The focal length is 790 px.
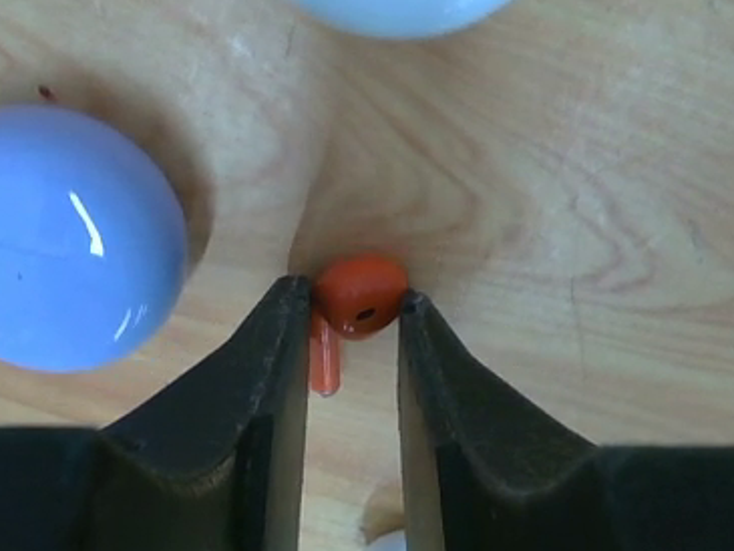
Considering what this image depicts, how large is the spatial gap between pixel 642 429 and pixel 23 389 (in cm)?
13.2

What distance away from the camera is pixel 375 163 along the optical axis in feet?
0.453

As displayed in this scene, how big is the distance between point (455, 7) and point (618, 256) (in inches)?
2.45

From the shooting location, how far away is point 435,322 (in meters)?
0.122

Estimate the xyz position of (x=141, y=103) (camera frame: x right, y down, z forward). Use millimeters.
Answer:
(-39, -30, 134)

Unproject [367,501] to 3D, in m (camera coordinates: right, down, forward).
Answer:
(0.000, 0.051, 0.182)

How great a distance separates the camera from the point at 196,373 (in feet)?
0.324

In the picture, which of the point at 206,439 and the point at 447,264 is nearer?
the point at 206,439

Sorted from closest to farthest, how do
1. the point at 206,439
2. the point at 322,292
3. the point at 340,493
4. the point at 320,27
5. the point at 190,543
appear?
the point at 190,543 < the point at 206,439 < the point at 320,27 < the point at 322,292 < the point at 340,493

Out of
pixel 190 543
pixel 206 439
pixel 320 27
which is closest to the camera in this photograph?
pixel 190 543

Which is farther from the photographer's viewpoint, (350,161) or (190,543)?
(350,161)

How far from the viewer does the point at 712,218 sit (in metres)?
0.140

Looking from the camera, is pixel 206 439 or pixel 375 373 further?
pixel 375 373

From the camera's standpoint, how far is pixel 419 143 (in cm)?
13.5

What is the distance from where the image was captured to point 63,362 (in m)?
0.142

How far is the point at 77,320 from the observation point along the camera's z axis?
0.136 metres

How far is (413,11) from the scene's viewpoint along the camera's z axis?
105mm

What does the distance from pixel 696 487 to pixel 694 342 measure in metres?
0.130

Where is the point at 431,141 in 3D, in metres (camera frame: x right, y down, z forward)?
(0.011, -0.023, 0.135)

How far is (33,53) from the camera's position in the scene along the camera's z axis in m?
0.131

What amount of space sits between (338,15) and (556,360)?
84 mm

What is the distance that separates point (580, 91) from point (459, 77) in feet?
0.066

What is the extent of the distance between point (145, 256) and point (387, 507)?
86mm
